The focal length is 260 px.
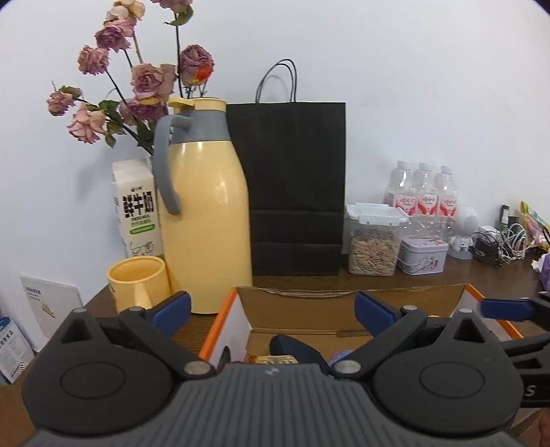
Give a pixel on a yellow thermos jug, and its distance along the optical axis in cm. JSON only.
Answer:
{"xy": [206, 213], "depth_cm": 33.0}

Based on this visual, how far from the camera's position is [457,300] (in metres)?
0.29

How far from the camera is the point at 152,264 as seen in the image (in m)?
0.38

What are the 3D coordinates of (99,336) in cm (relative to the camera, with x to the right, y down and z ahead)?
(-5.7, 3.5, 6.5)

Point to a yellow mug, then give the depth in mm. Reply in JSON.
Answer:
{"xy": [137, 282], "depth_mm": 306}

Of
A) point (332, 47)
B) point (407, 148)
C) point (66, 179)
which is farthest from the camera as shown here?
point (66, 179)

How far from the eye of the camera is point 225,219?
346 millimetres

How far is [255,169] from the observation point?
18.18 inches

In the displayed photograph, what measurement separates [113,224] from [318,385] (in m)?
0.72

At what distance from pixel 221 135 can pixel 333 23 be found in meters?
0.42

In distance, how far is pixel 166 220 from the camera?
1.099 ft

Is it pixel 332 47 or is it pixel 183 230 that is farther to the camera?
pixel 332 47

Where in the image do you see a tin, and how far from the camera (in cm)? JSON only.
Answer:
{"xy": [425, 256], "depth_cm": 46.1}

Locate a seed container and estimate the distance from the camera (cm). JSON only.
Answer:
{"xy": [373, 241], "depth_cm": 45.8}

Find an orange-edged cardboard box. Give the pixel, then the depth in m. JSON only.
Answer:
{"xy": [223, 320], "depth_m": 0.251}

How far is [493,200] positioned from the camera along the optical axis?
54.9 cm

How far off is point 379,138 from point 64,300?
113.7 cm

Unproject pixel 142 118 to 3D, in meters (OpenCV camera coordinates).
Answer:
(-0.215, -0.183, 0.352)

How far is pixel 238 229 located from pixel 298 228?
0.15 meters

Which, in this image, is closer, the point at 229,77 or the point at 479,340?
the point at 479,340

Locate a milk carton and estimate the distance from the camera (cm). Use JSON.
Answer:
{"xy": [137, 206], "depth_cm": 41.4}

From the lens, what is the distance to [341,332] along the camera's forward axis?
318mm

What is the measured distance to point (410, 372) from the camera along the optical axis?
0.05 metres
